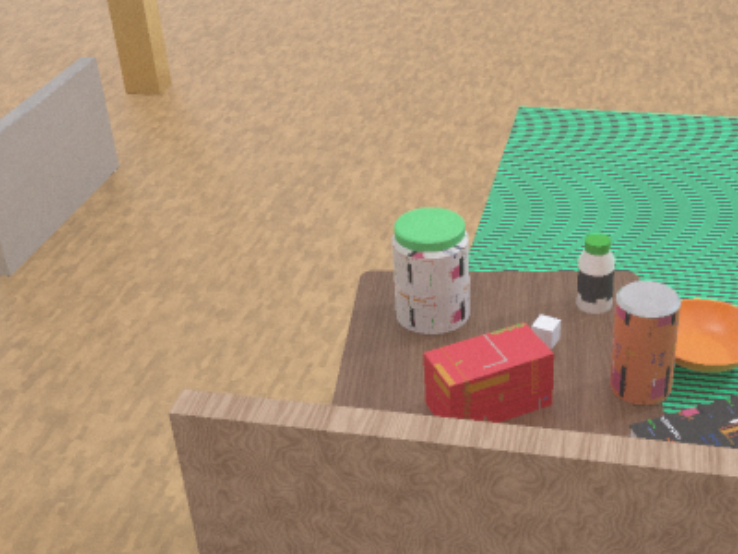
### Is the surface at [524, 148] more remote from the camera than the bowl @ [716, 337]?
Yep.

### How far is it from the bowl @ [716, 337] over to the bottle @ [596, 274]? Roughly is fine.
16 cm.

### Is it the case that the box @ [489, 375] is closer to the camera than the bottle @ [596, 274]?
Yep.

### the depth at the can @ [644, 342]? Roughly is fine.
107 cm.

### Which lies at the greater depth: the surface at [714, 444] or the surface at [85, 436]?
The surface at [85, 436].

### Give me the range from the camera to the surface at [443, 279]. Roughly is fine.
121 cm.

